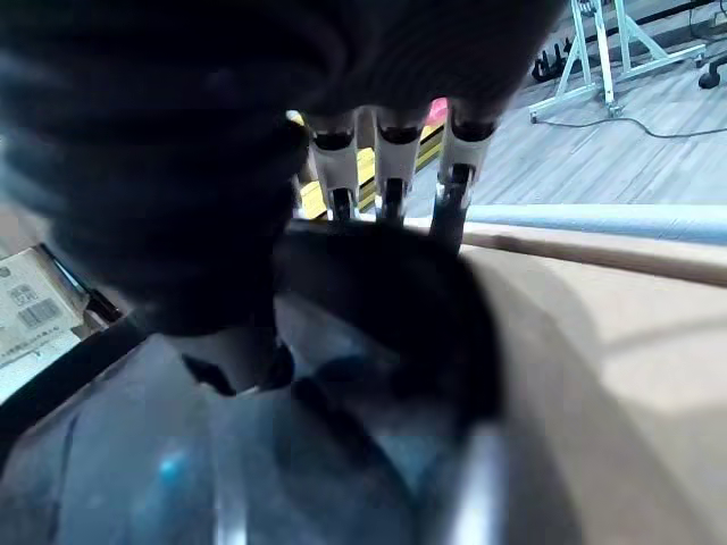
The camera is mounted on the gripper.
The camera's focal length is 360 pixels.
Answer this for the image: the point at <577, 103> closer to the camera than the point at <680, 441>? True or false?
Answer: False
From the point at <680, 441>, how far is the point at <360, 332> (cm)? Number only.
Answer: 9.5
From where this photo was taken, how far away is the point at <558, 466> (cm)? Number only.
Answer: 9.7
